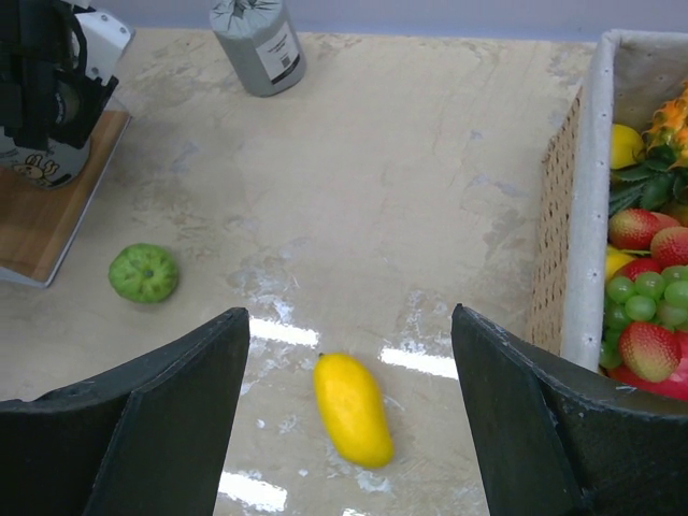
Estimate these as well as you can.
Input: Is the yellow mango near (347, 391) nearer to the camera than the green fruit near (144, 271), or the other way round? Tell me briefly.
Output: The yellow mango.
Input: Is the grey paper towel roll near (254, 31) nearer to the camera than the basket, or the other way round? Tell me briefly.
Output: The basket.
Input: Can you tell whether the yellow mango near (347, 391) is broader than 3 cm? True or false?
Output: true
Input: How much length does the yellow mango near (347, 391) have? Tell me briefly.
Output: around 11.2 cm
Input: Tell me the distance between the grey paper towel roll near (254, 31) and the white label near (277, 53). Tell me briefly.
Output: About 4.7 cm.
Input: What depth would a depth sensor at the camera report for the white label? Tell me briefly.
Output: Depth: 58.4 cm.
